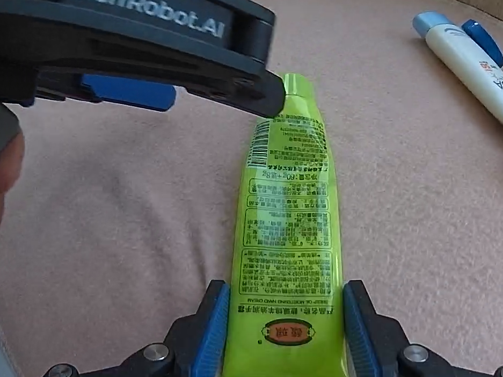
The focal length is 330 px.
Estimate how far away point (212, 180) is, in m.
0.16
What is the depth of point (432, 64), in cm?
22.9
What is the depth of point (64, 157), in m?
0.18
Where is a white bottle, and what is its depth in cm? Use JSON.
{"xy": [451, 44], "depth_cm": 19.5}
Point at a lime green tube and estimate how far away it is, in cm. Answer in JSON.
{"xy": [284, 340], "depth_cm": 10.4}
